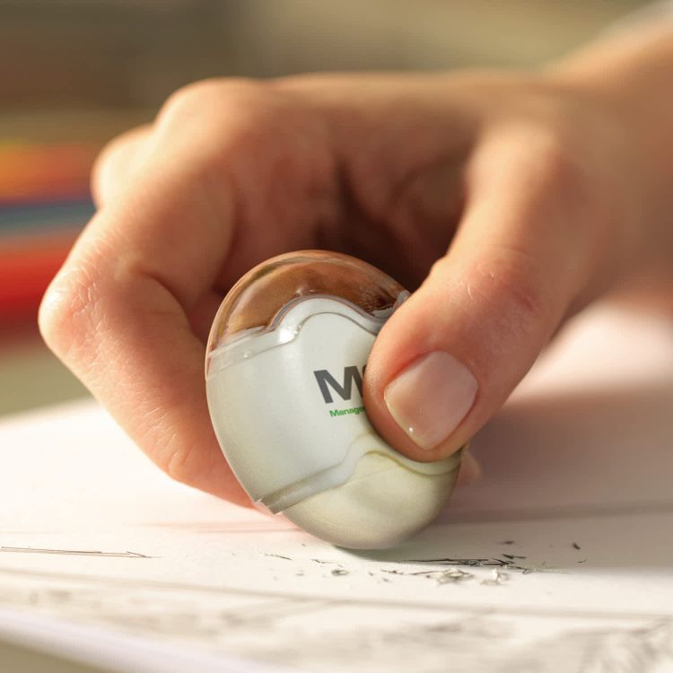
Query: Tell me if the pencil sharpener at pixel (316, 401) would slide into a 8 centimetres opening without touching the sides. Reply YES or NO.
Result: YES
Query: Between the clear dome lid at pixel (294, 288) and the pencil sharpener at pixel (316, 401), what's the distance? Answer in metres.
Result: 0.024 metres
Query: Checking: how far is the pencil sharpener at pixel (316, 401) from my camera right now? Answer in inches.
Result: 11.1 inches
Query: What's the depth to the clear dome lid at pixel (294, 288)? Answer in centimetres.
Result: 29.1 centimetres
